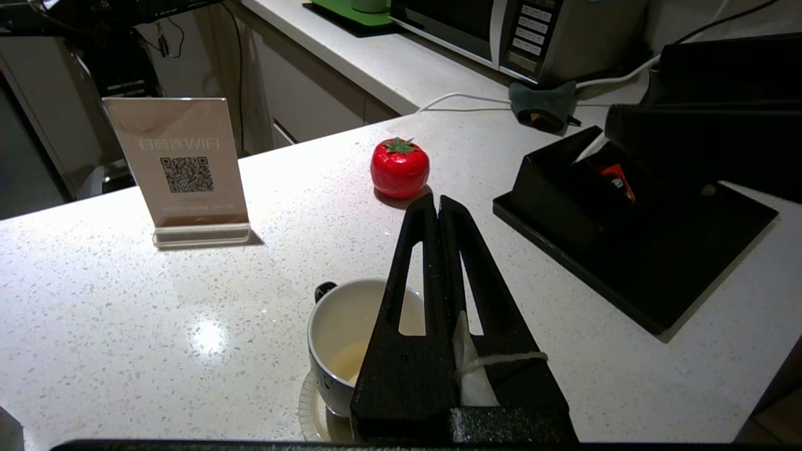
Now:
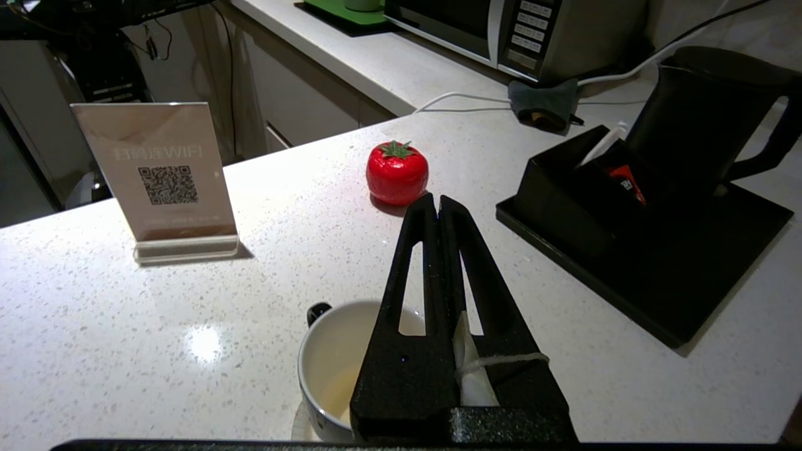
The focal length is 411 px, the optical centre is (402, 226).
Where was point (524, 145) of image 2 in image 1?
[522, 144]
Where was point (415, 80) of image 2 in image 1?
[419, 80]
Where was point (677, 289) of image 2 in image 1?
[661, 281]
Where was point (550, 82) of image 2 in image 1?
[549, 84]
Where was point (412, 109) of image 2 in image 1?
[416, 108]
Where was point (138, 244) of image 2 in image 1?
[156, 230]
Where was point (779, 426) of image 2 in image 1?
[750, 405]
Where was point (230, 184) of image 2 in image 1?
[243, 175]
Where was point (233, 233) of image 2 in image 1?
[245, 221]
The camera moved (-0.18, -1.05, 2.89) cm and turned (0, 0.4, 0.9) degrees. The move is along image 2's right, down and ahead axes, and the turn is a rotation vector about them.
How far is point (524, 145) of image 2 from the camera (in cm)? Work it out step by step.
In image 1: (522, 144)
Lens distortion: small
Corrected for the turn = (522, 144) rotated by (0, -0.4, -0.9) degrees = (518, 142)
Shift in x = 518 - 524 = -6 px, too small to triangulate
Depth ≈ 65.9 cm
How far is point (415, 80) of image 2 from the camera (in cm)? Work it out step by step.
In image 1: (419, 80)
Lens distortion: small
Corrected for the turn = (419, 80) rotated by (0, -0.4, -0.9) degrees = (414, 80)
Shift in x = 414 - 415 = -1 px, too small to triangulate
Depth ≈ 82.2 cm
